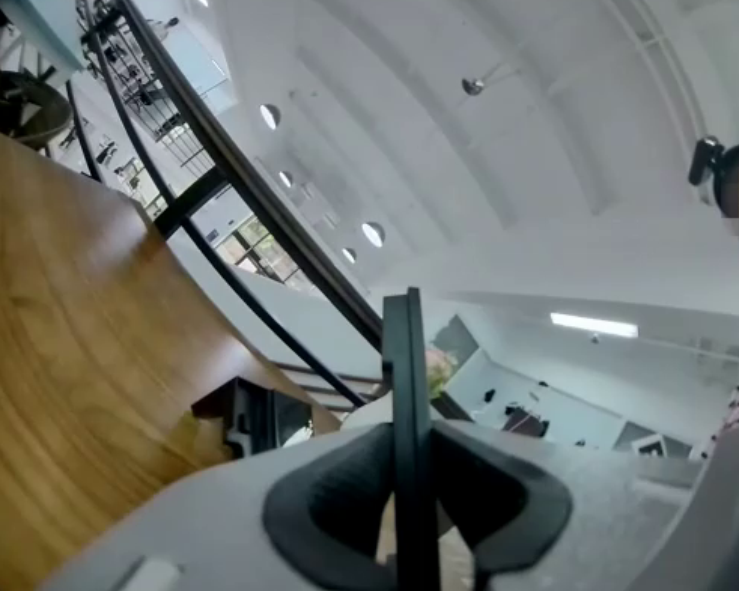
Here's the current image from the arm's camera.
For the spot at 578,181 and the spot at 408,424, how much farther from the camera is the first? 1.88 m
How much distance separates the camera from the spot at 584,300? 1.48 m
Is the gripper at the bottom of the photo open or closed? The gripper looks closed, with its fingers together.
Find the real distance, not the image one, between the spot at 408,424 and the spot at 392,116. 4.76 m
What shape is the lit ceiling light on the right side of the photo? It is a long, thin rectangle.
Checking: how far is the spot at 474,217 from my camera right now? 3.75 m
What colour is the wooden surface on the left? Warm brown
